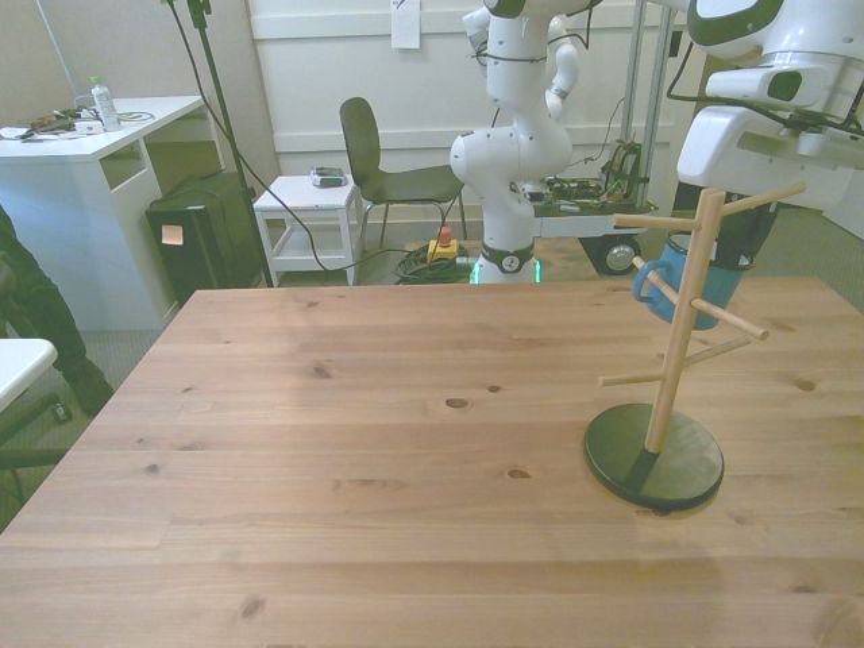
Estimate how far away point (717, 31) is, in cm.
52.7
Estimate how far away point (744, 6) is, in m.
0.497
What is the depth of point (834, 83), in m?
0.463
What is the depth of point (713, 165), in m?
0.487
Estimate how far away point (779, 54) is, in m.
0.482
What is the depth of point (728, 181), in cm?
50.1
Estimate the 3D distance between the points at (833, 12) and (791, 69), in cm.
5.2
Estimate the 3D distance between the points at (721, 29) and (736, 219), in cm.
18.7
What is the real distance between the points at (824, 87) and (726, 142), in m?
0.089
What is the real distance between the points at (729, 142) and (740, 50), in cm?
13.6
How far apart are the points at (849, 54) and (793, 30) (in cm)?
5.1
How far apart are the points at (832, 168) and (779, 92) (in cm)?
13.1
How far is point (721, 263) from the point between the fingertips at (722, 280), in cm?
2.1
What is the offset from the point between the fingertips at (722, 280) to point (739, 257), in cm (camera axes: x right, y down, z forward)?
0.5, -2.2, -2.1
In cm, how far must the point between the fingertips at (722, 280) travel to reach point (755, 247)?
4.4
